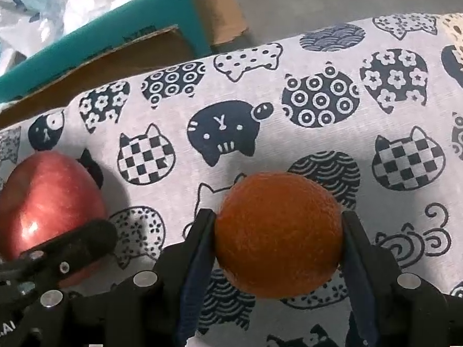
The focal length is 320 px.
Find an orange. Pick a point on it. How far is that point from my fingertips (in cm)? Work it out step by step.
Where the fingertips would meet: pixel (277, 228), depth ≈ 12.9 cm
Orange: pixel (278, 224), depth ≈ 9.5 cm
Forward = object depth - fingertip depth = 9.5 - 12.9 = -3.4 cm
Right of the fingertips ≈ 0.0 cm
Down from the fingertips ≈ -1.1 cm
Straight-line distance = √(forward² + right² + down²) = √((-3.4)² + 0.0² + (-1.1)²) = 3.6 cm
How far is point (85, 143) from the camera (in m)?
0.182
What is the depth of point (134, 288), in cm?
7.0
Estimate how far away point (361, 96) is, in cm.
17.1
